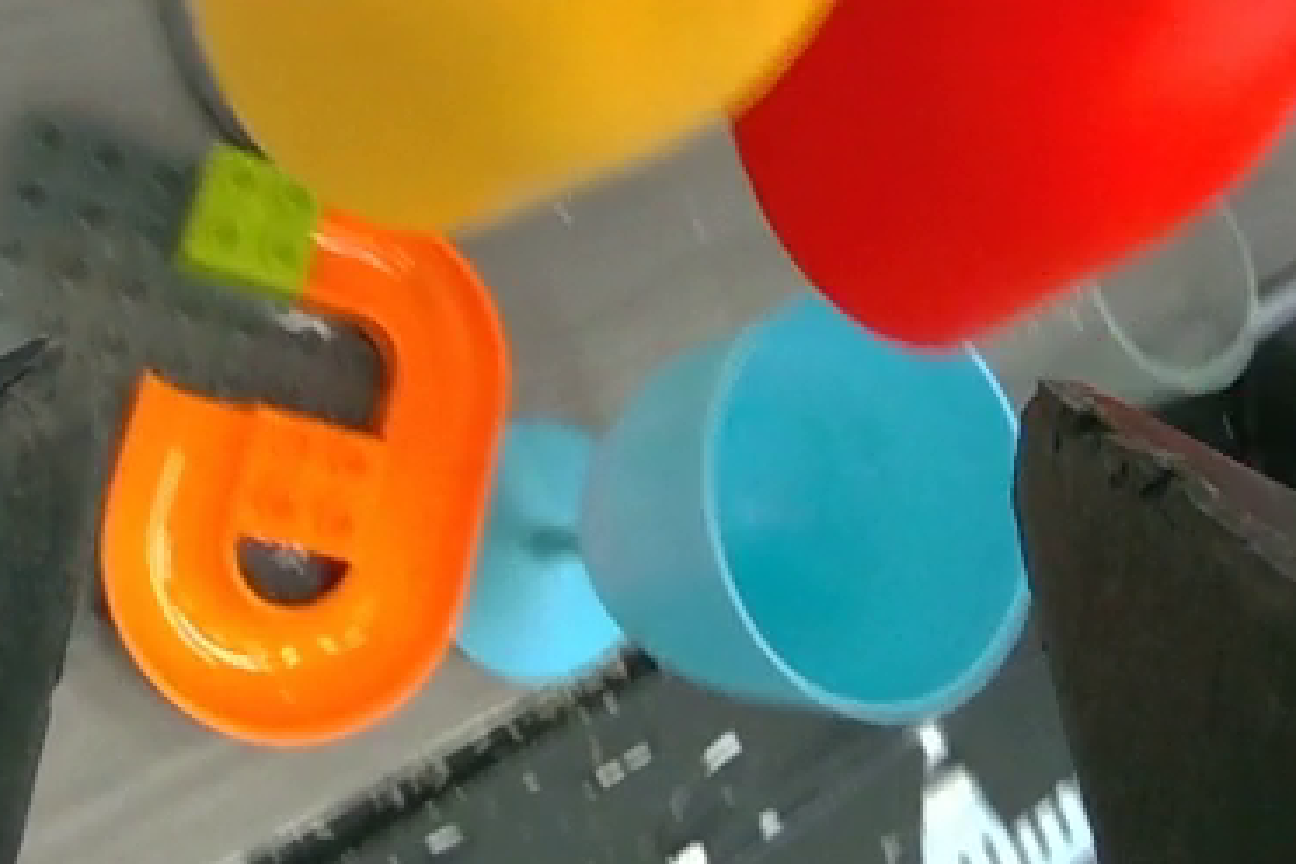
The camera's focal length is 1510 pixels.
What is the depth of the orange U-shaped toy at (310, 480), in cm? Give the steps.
Physical size ≈ 9.5 cm
Opposite edges: (128, 435), (480, 523)
Apparent size = √((480 − 128)² + (523 − 435)²) = 363 px
Distance from the camera = focal length × physical size ÷ apparent size = 1510 × 9.5 ÷ 363 = 39.5 cm
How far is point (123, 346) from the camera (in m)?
0.392
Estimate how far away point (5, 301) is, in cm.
38.3
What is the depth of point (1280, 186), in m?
0.633
